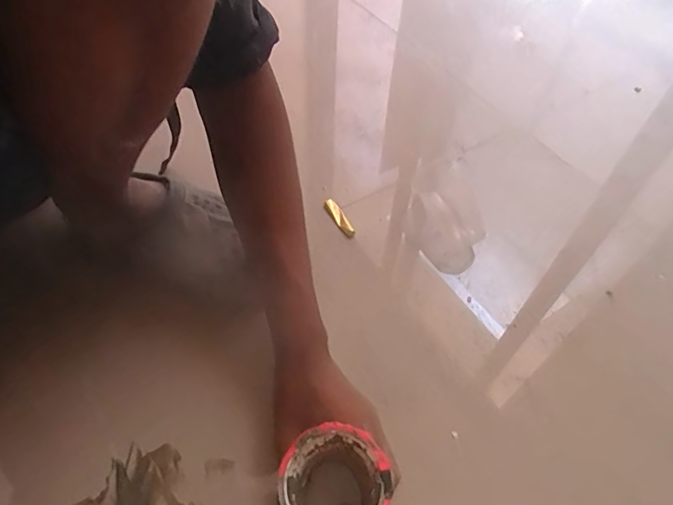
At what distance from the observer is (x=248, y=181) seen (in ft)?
1.379

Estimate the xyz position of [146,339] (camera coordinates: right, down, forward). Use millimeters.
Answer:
(-174, 79, 442)

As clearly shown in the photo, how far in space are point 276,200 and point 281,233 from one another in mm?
30

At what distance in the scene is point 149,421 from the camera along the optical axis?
41.3cm

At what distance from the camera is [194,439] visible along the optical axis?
0.407 metres

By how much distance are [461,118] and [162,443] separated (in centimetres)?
55.1

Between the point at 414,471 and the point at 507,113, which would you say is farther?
the point at 507,113

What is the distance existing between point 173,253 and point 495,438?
1.116ft

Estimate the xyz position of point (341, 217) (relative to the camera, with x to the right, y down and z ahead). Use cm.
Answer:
(0.5, -4.0, 54.7)

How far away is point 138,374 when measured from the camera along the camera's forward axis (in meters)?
0.429

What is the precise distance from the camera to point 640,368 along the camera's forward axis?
1.507 feet

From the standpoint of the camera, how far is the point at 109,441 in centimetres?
40.4

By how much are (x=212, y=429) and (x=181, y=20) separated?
0.317 metres

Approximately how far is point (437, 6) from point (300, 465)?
2.607 ft

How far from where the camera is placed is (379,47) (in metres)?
0.785

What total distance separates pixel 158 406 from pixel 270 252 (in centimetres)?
16.6

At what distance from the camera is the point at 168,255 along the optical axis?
1.531 feet

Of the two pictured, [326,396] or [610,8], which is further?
[610,8]

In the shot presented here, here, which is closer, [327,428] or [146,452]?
[327,428]

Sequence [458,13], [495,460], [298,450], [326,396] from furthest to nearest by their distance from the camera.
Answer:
[458,13] → [495,460] → [326,396] → [298,450]

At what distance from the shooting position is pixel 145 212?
472 mm

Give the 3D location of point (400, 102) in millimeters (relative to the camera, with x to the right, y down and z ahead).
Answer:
(96, -225, 723)

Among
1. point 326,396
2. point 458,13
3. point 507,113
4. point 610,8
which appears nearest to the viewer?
point 326,396
